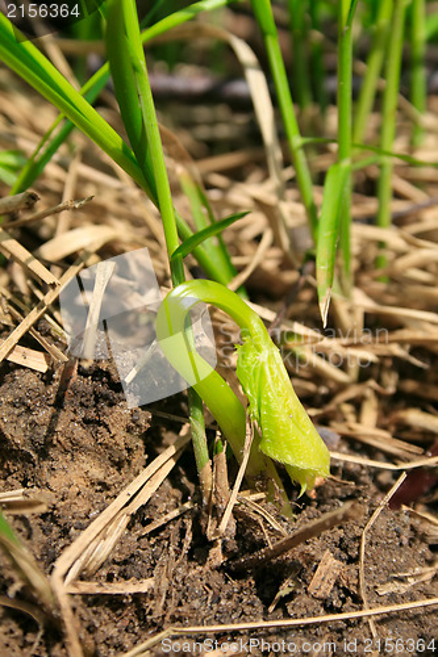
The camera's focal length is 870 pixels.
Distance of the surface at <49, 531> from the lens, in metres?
Depth: 0.192 m.
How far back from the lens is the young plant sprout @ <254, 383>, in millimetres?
About 192 mm from the camera.
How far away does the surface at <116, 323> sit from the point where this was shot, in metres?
Close to 0.226 m.
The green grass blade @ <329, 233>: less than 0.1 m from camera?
No.
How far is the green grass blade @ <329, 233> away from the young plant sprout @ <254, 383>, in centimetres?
~4.6 cm
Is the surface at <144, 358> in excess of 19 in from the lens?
No.
